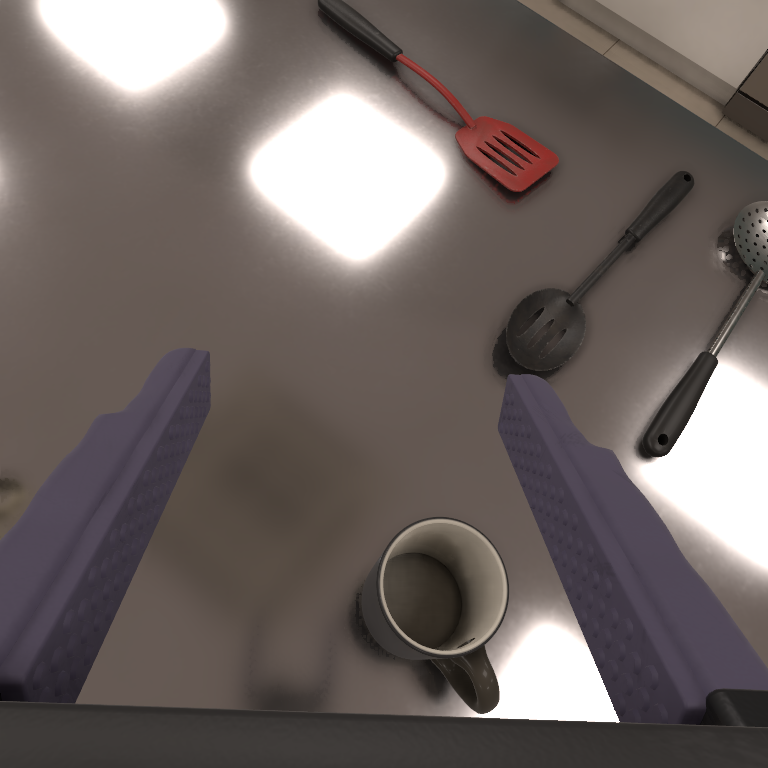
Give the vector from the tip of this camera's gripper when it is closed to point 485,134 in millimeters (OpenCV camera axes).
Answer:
(113, -263, 496)

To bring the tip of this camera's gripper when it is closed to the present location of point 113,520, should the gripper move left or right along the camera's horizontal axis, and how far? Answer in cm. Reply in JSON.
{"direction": "left", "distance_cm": 3.5}

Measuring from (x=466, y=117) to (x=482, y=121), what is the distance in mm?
21

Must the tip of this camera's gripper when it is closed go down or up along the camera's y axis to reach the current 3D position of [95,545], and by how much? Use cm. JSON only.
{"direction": "down", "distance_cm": 2.2}

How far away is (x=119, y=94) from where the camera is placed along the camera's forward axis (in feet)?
2.029

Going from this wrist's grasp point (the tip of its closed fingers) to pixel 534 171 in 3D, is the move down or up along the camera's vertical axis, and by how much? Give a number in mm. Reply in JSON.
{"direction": "up", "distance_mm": 217}

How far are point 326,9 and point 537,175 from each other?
0.305 m

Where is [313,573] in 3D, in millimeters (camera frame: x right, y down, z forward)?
(-51, 136, 456)

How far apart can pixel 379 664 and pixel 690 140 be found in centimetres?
64.7

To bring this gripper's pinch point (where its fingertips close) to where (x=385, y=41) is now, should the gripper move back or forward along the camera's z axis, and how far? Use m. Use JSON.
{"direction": "forward", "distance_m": 0.515}

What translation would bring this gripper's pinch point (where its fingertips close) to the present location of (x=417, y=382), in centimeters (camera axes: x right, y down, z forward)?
(3.5, -0.3, 36.6)

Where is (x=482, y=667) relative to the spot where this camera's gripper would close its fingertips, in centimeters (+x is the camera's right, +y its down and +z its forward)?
(6.3, 16.1, 19.6)

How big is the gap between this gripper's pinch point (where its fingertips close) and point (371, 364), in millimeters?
367

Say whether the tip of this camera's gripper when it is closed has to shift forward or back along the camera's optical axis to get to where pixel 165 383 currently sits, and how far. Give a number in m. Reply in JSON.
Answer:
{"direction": "back", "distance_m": 0.027}

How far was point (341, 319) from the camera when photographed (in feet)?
1.800

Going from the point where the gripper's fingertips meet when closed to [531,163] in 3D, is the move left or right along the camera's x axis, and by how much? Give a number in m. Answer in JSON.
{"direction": "right", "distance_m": 0.158}

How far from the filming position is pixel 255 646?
16.92 inches

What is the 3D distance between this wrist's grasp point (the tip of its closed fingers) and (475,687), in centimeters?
26.7

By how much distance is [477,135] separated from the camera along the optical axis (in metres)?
0.662

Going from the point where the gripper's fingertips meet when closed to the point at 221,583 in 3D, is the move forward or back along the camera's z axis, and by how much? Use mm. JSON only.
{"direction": "forward", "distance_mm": 275}
